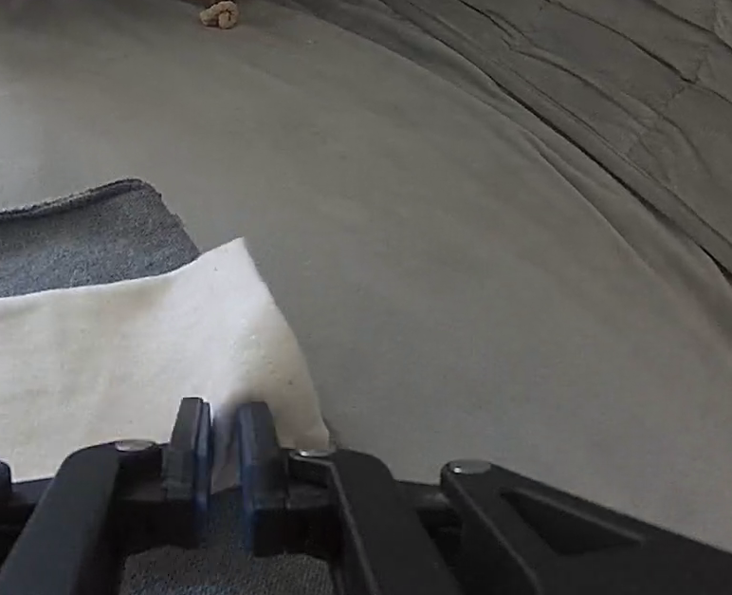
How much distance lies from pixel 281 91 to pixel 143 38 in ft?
0.50

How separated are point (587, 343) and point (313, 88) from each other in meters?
0.26

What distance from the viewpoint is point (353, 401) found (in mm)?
253

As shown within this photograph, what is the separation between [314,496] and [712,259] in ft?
1.06

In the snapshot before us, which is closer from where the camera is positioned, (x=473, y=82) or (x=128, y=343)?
(x=128, y=343)

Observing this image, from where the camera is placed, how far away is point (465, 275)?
1.045 ft

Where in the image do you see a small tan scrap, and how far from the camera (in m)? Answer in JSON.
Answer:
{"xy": [217, 4], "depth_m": 0.557}

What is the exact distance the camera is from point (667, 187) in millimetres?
373

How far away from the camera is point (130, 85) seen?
43.2 cm

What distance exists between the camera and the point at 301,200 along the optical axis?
0.35 metres

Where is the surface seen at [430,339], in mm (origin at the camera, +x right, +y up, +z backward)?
(27, -17, -286)

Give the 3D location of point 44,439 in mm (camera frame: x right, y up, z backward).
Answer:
(-69, -32, -141)

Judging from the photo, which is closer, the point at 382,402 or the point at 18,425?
the point at 18,425

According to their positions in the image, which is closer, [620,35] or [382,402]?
[382,402]

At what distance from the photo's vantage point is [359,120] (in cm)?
42.8

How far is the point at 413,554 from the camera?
2.88 inches

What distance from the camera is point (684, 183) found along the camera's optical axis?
0.37 meters

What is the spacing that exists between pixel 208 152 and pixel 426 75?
0.626ft
